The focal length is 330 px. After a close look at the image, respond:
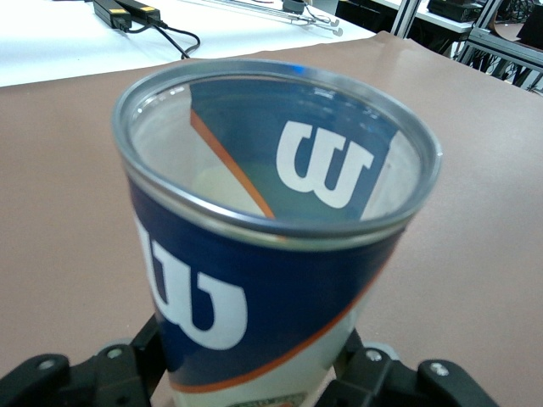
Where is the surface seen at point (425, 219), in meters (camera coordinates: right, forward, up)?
(0.179, 0.388, -0.014)

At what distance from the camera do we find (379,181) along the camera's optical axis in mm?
129

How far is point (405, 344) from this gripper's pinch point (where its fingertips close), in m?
0.164

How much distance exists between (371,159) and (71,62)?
603mm

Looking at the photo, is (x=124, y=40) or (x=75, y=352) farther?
(x=124, y=40)

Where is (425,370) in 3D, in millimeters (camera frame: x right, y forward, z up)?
(49, 105, -52)

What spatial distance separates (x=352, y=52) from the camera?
810mm

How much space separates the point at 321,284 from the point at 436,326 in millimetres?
250

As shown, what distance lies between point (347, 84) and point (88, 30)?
0.731 meters

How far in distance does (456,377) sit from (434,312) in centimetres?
22.0

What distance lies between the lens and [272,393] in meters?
0.113

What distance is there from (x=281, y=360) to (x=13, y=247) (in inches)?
10.97

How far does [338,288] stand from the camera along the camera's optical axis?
0.090 metres

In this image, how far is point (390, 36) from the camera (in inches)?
39.13

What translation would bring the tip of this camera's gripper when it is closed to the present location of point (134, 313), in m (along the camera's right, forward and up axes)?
(-0.096, 0.085, -0.019)

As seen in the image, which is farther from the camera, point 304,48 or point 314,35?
point 314,35

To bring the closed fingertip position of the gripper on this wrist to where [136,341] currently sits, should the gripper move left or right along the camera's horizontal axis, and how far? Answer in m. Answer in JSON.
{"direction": "left", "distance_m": 0.041}

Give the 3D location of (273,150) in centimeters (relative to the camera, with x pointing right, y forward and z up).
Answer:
(0.0, 15.3, 2.6)

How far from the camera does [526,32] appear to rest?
1.311 meters

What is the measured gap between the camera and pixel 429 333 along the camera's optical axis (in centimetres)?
27.8

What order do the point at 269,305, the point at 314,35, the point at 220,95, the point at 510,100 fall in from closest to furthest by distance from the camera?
the point at 269,305 < the point at 220,95 < the point at 510,100 < the point at 314,35

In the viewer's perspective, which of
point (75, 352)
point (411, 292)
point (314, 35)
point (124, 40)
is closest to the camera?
point (75, 352)

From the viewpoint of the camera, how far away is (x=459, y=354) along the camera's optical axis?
268mm

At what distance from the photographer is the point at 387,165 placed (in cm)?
12.7

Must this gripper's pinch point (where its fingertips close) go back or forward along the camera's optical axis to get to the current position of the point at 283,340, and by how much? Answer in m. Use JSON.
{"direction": "back", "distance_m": 0.067}

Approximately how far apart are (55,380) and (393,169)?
13.2cm
